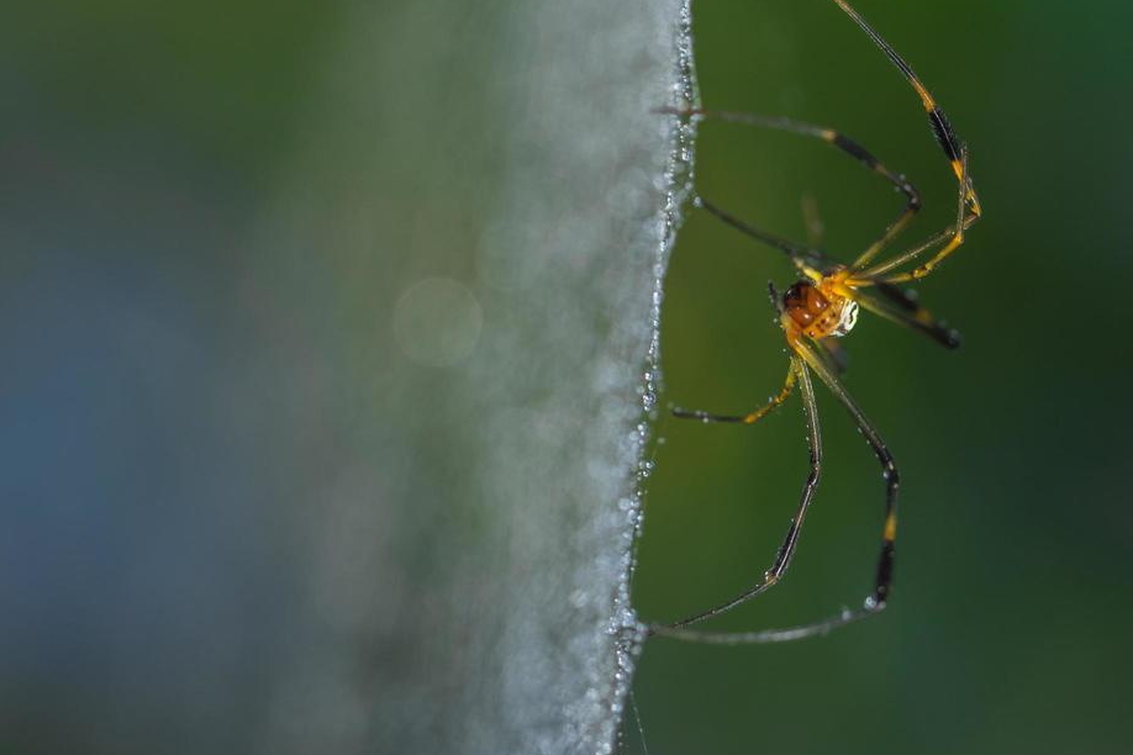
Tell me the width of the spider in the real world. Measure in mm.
10 mm
